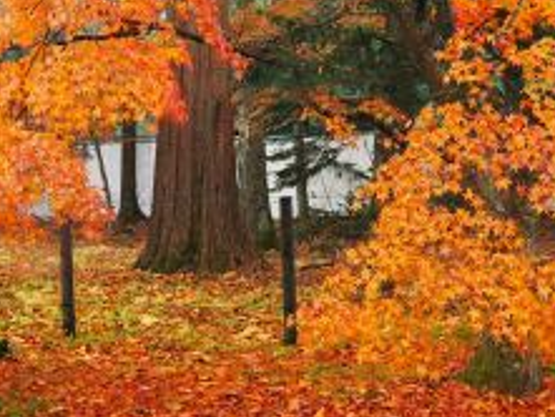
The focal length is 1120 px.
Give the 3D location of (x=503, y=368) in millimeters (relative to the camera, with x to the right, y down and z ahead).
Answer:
(1753, 1239, 8778)

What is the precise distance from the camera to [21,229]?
9.36 metres

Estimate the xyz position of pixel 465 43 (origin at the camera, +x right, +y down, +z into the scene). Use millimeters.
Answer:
(1216, -1065, 7279)

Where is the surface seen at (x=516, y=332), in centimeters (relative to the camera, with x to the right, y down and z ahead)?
(139, 73, 659)

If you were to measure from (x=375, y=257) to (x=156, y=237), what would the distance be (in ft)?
31.6

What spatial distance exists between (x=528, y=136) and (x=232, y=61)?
8.23m

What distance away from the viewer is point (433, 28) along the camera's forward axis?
7.96 meters

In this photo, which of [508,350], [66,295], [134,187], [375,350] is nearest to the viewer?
[375,350]

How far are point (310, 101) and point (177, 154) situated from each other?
6.68 feet

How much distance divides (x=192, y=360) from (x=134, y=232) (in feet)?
46.2

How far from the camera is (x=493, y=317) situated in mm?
6356

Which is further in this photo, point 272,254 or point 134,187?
point 134,187

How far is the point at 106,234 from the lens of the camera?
24321mm

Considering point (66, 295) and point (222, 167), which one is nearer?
point (66, 295)

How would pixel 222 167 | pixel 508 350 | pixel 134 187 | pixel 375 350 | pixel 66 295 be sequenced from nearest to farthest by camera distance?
pixel 375 350
pixel 508 350
pixel 66 295
pixel 222 167
pixel 134 187

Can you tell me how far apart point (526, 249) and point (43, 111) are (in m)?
3.24

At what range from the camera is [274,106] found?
18419 mm

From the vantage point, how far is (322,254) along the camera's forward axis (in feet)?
58.0

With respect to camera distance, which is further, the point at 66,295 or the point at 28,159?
the point at 66,295

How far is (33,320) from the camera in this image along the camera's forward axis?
12962 millimetres

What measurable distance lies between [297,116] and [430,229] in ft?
37.2

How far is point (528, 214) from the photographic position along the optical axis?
763 cm

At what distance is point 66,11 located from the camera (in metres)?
7.10
